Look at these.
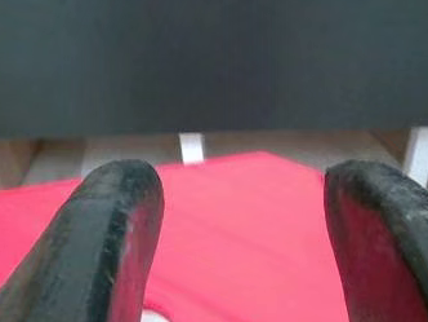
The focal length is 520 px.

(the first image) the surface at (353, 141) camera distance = 33.7 inches.
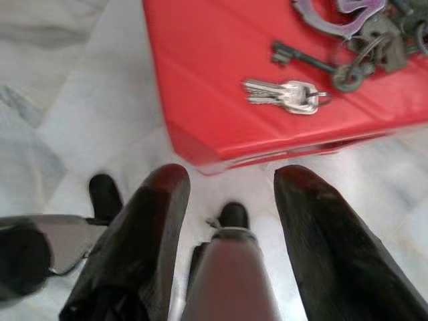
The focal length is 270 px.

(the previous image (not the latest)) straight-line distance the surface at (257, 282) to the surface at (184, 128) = 20.9 inches.
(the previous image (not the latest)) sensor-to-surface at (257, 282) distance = 11.0 inches.
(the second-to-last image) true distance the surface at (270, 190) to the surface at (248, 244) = 2.0 inches.
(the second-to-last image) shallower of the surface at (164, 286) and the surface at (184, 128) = The surface at (164, 286).
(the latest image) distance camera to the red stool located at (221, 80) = 7.7 inches.
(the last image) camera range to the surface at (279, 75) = 7.5 inches.
